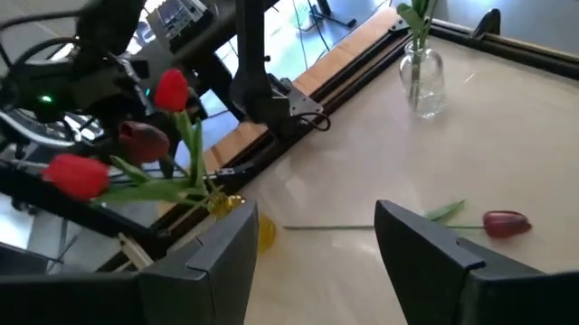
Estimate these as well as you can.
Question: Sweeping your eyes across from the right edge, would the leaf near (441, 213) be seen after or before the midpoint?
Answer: before

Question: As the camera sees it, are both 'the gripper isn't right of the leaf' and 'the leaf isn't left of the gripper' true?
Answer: yes

